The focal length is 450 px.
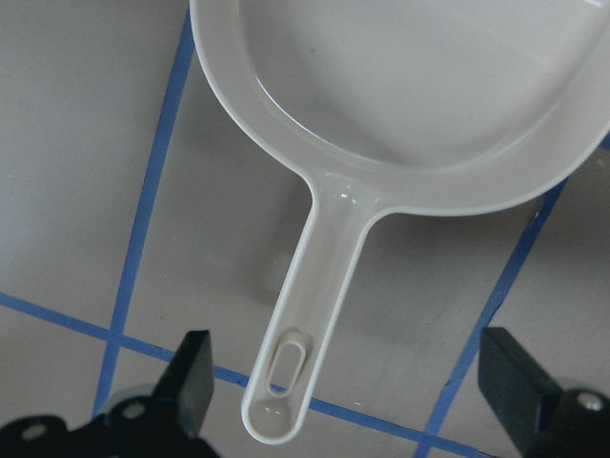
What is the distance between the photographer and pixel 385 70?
254mm

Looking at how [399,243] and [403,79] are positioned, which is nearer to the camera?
[403,79]

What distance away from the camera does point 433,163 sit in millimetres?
265

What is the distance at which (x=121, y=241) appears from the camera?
297 mm

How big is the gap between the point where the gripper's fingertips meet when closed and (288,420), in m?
0.082

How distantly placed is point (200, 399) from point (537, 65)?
243 mm

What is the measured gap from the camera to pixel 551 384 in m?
0.109

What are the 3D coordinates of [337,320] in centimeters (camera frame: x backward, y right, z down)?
(-30.4, 1.7, 6.3)

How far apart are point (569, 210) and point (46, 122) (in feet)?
1.080

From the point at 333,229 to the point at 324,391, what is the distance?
15.5cm

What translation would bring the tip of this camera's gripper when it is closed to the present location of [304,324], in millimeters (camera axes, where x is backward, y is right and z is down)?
(-61, -15, 9)

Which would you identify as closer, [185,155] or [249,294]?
[185,155]

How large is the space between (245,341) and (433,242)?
0.475ft

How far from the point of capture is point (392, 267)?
29.1 centimetres

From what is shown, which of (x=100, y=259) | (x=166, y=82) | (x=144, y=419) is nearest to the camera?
(x=144, y=419)

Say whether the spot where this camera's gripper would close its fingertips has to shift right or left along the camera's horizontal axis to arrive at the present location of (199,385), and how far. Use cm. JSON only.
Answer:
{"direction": "left", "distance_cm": 4.4}

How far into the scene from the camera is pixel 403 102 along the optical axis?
25.8cm

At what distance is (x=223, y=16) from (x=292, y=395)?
7.98 inches

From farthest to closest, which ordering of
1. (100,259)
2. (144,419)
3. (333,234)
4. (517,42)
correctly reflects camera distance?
(100,259) → (517,42) → (333,234) → (144,419)

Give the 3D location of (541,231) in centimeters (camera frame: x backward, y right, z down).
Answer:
(-27.9, 14.4, 0.2)

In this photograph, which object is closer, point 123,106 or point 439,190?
point 439,190

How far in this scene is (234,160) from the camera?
0.910 ft

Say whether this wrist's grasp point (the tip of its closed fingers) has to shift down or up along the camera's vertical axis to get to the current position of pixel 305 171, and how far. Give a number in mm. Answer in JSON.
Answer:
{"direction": "up", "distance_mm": 67}

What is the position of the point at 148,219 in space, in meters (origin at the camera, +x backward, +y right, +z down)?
(-0.291, -0.107, -0.005)

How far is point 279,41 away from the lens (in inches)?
9.96

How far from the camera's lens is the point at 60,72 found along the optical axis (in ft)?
0.880

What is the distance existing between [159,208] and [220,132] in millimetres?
65
